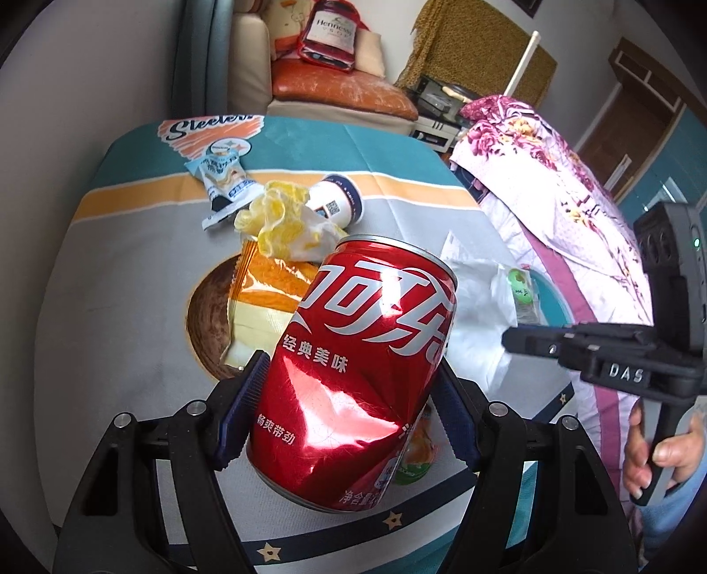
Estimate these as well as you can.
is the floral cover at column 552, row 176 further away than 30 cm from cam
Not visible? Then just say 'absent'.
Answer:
yes
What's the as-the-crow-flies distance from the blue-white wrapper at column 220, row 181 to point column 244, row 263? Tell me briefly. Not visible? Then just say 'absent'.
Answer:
approx 13.2 cm
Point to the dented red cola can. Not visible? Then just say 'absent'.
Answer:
column 366, row 353
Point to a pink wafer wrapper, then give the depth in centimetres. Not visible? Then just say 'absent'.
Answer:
absent
